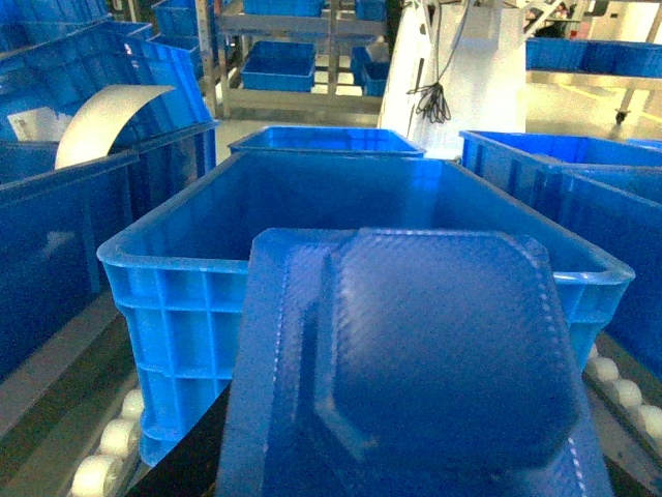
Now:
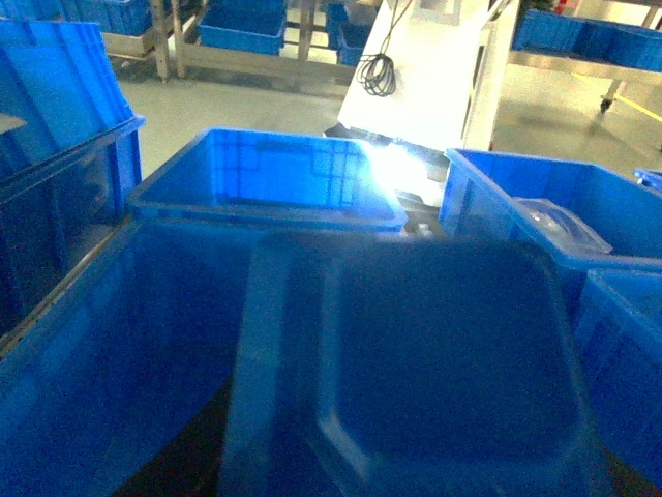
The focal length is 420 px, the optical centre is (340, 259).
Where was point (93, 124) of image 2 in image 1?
[191, 118]
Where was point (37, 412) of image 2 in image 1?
[212, 216]
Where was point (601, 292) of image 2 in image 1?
[572, 176]
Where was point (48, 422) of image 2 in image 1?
[215, 228]
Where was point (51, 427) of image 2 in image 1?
[216, 233]
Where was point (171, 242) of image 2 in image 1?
[263, 167]
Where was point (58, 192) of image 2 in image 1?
[173, 157]
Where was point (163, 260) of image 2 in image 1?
[258, 181]
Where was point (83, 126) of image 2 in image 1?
[185, 117]
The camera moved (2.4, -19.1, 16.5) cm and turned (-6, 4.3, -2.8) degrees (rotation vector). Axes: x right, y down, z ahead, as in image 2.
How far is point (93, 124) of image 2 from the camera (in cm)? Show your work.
Same point in image 1: (191, 118)
Lens distortion: small
Corrected for the turn = (191, 118) rotated by (6, -4.3, 2.8) degrees = (156, 53)
Parallax in y = 53 − 124 = -71 px
Pixels from centre = 53 − 259 = -206 px
Depth = (focal length × move down − pixels from centre × move ahead) ÷ parallax = (420 × (-19.1) − (-206) × 16.5) ÷ (-71) = (-8022 − (-3399)) ÷ (-71) = -4623 ÷ (-71) = 65.1 cm
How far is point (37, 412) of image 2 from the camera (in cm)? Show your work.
Same point in image 1: (212, 216)
Lens distortion: small
Corrected for the turn = (212, 216) rotated by (6, -4.3, 2.8) degrees = (178, 162)
Parallax in y = 162 − 412 = -250 px
Pixels from centre = 162 − 259 = -97 px
Depth = (focal length × move down − pixels from centre × move ahead) ÷ parallax = (420 × (-19.1) − (-97) × 16.5) ÷ (-250) = (-8022 − (-1600.5)) ÷ (-250) = -6421.5 ÷ (-250) = 25.7 cm
